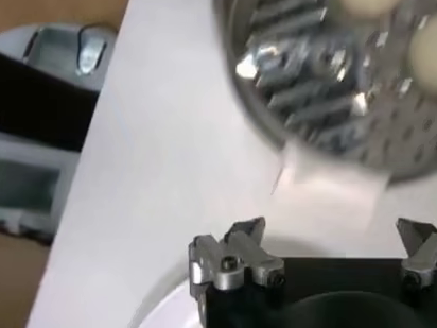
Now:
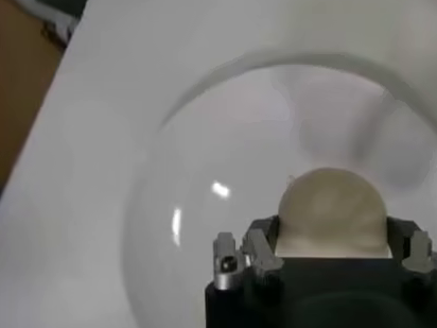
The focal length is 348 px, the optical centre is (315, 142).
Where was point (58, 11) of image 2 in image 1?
[8, 208]
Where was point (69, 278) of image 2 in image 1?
out of view
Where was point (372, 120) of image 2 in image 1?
hidden
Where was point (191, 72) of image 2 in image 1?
[150, 278]
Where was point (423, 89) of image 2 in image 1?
[331, 234]
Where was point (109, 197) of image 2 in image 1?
out of view
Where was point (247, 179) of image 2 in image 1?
out of view
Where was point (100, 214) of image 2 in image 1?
out of view
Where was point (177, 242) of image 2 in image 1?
out of view
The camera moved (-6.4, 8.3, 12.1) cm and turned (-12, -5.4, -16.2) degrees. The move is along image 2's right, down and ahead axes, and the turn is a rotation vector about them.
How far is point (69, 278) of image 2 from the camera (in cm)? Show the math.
Match in image 1: out of view, so can't triangulate
Depth: about 33.2 cm
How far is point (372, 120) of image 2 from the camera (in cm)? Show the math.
Match in image 1: hidden, so can't triangulate
Depth: about 32.7 cm
